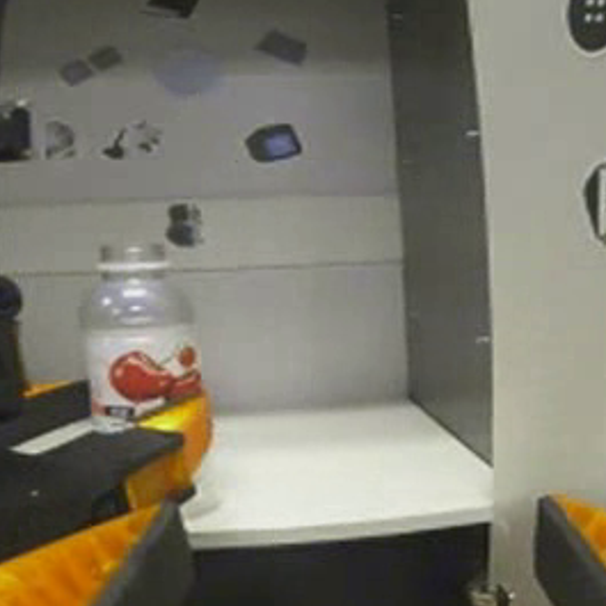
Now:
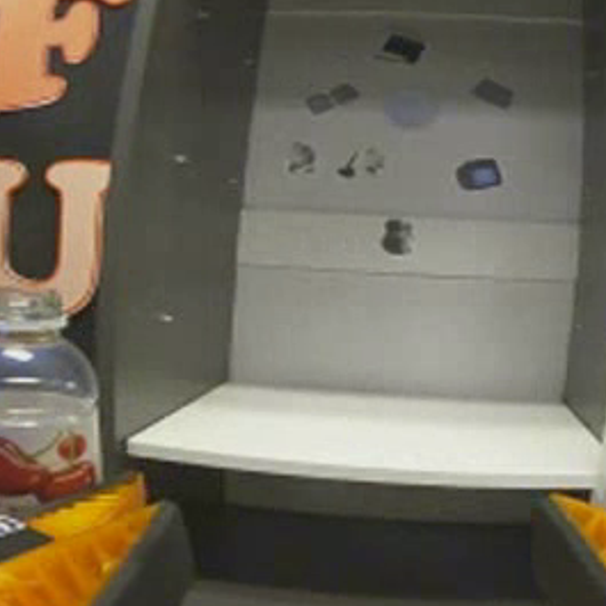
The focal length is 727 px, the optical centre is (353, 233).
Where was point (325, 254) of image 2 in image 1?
[102, 253]
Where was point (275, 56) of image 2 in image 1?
[22, 20]
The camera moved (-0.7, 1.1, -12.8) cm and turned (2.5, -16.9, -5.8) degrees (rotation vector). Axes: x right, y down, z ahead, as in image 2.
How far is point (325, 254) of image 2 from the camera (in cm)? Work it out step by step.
Match in image 1: (102, 253)
Lens distortion: too large to triangulate
Depth by eye ≈ 81.6 cm
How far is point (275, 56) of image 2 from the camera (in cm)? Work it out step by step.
Match in image 1: (22, 20)
Lens distortion: too large to triangulate
Depth by eye ≈ 83.6 cm
